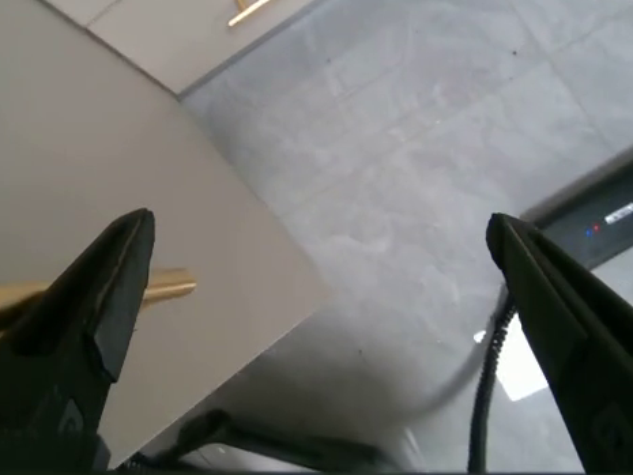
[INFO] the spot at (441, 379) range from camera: 70.0 cm
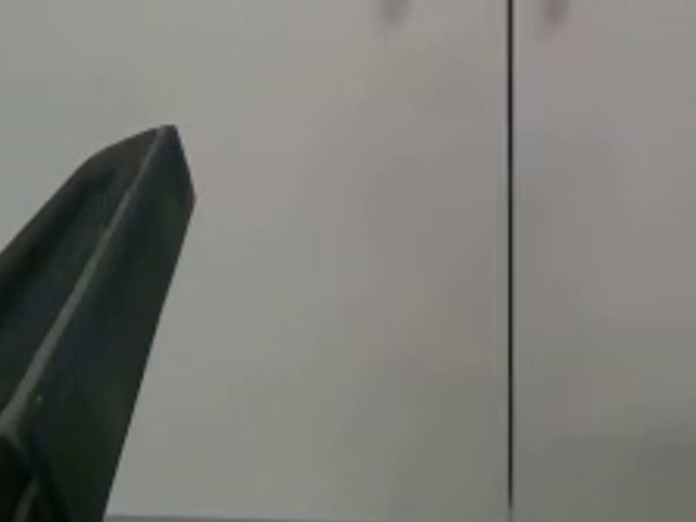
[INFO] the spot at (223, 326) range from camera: 66.6 cm
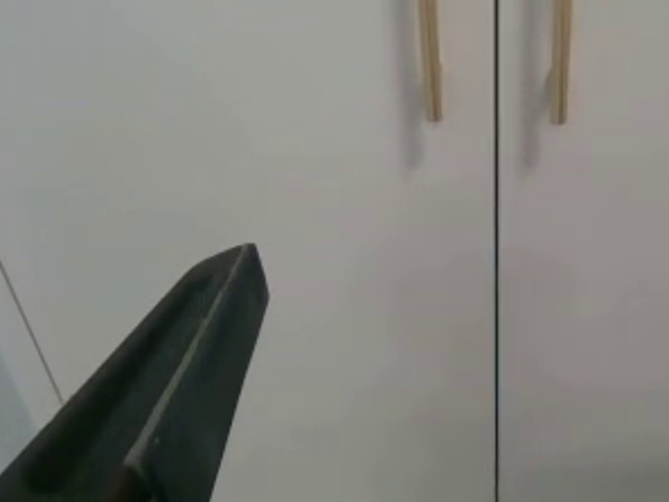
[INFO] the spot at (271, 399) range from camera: 66.9 cm
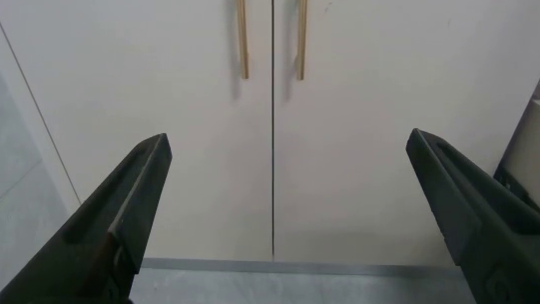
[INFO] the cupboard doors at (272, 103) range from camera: 52.9 cm
